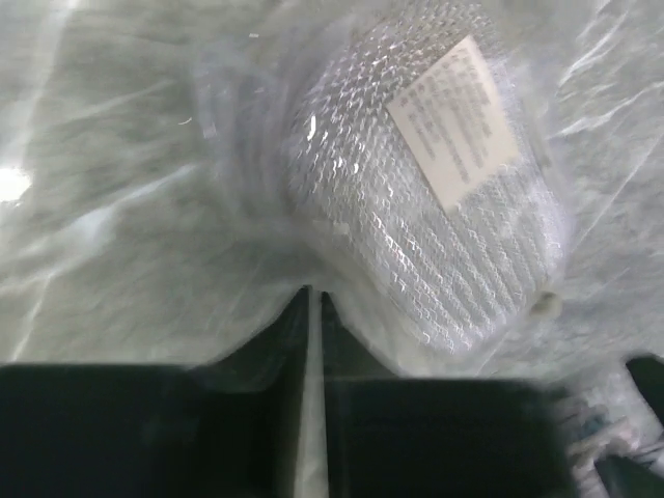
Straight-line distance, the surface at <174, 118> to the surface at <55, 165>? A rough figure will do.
Estimated: 4 cm.

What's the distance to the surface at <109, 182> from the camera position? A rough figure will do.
Estimated at 14 cm.

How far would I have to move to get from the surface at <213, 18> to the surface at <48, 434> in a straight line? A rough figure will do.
About 13 cm apart.

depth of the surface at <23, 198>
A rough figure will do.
It's about 13 cm away.

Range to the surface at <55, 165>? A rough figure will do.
About 13 cm from the camera.

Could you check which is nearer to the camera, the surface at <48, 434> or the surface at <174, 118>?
The surface at <48, 434> is the nearer one.

